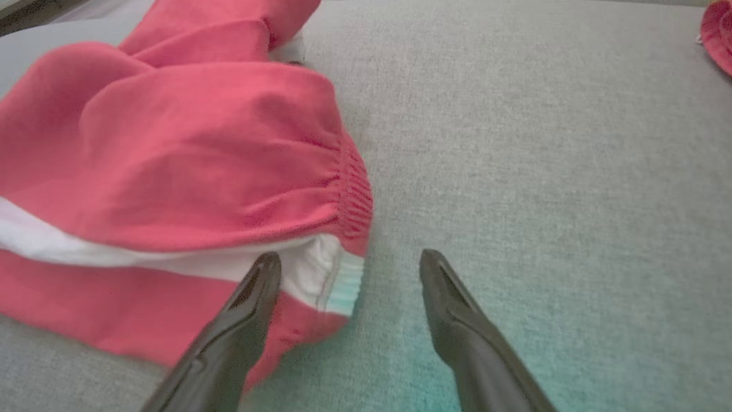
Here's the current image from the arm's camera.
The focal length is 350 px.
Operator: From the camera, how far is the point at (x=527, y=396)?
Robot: about 6.1 cm
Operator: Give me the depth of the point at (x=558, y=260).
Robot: about 13.0 cm
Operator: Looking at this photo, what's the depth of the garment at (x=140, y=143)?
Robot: about 10.7 cm
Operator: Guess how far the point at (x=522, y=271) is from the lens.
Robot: about 12.8 cm
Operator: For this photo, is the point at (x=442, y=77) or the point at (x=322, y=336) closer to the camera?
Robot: the point at (x=322, y=336)
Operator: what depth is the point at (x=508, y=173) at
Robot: about 15.8 cm
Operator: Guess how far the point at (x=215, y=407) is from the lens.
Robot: about 6.1 cm
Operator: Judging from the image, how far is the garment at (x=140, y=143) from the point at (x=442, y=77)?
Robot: about 16.6 cm
